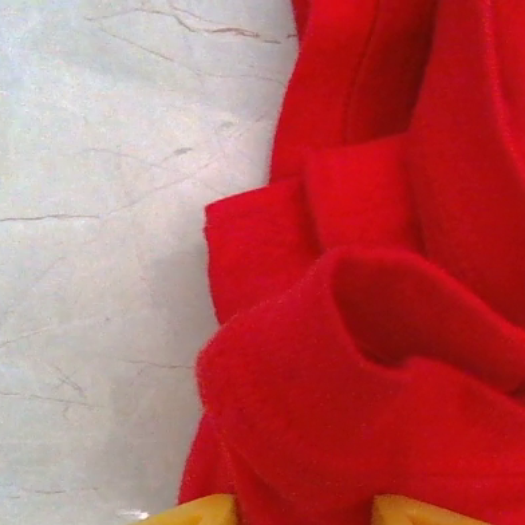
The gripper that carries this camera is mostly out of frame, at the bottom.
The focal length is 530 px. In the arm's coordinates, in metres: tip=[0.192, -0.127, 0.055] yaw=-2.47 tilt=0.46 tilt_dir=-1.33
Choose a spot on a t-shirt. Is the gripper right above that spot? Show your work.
T-shirt: pixel (417, 308)
Spot straight below the gripper: (306, 522)
Offset right in the image ≈ 0.021 m
Offset up in the image ≈ 0.038 m
Image right, in the arm's axes = (cos(yaw), sin(yaw)) = (cos(-2.47), sin(-2.47)) = (-0.783, -0.622)
Image up, in the arm's axes = (-sin(yaw), cos(yaw)) = (0.622, -0.783)
Move = offset right × image right + offset up × image up = 0.021 × (-0.783, -0.622) + 0.038 × (0.622, -0.783) = (0.007, -0.043) m
New position = tip + move = (0.192, -0.127) + (0.007, -0.043) = (0.199, -0.170) m
Length of the move = √(0.007² + (-0.043)²) = 0.044 m
Lined up (within 0.02 m)? 0.044 ≥ 0.02, so no
